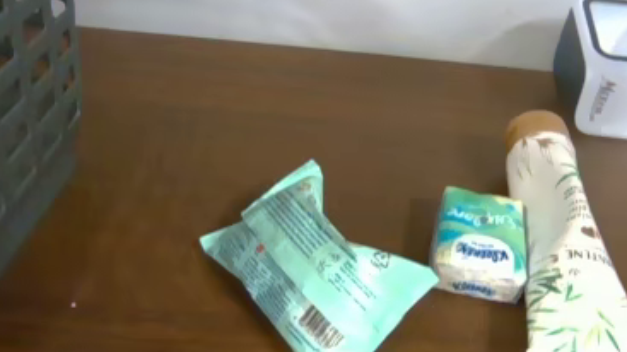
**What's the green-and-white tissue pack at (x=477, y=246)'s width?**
5.3 cm

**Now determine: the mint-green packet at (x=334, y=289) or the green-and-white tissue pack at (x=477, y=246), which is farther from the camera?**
My answer is the green-and-white tissue pack.

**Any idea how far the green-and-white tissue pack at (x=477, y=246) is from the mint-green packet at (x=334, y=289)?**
Straight line: 10.0 cm.

